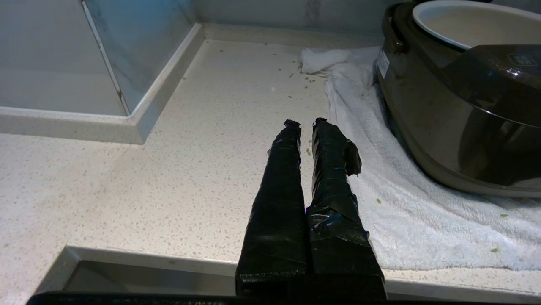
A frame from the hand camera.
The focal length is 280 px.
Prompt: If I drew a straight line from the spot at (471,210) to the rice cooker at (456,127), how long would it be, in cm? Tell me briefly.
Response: Straight line: 12.5 centimetres.

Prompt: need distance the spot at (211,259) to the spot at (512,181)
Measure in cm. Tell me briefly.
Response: 35.8 centimetres

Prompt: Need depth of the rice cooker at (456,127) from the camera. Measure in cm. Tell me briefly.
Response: Its depth is about 31.6 centimetres.

